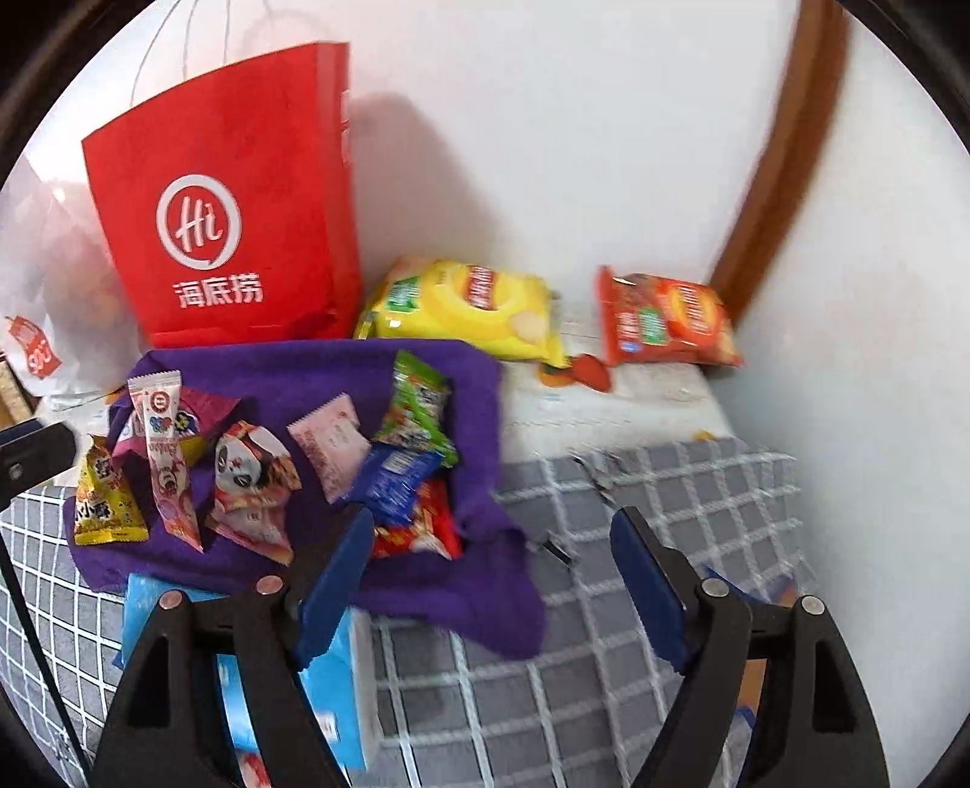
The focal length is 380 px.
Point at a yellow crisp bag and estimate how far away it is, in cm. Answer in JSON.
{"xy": [500, 313], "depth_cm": 33.6}
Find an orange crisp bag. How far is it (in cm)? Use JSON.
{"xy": [655, 318], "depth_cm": 37.1}
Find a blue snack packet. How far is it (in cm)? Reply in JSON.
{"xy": [388, 477], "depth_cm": 21.2}
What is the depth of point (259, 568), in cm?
19.4
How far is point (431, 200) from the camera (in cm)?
33.1
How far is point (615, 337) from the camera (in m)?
0.371
